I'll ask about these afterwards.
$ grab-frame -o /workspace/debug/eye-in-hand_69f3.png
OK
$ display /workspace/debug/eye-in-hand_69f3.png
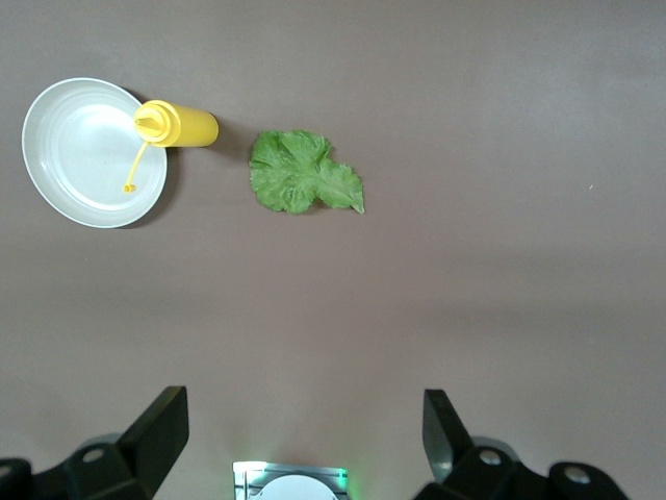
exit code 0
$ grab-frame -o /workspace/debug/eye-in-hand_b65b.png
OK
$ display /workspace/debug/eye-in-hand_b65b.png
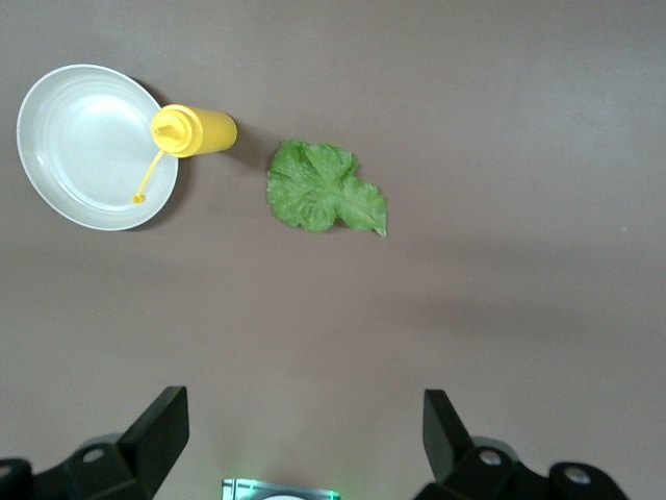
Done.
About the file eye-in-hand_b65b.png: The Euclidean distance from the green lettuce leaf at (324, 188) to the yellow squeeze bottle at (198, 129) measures 180 mm.
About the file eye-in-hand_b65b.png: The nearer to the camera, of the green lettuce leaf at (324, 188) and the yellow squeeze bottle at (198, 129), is the yellow squeeze bottle.
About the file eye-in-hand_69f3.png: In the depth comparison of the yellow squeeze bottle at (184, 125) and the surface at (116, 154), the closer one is the yellow squeeze bottle at (184, 125).
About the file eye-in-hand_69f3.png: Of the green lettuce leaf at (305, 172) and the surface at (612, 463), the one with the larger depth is the surface at (612, 463).
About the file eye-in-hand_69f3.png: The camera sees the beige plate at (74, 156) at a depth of 562 mm.
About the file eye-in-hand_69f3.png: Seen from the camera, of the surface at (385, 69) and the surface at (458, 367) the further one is the surface at (458, 367).
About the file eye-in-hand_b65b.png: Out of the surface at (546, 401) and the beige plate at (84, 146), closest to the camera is the beige plate at (84, 146).
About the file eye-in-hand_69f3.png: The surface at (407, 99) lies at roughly 529 mm from the camera.
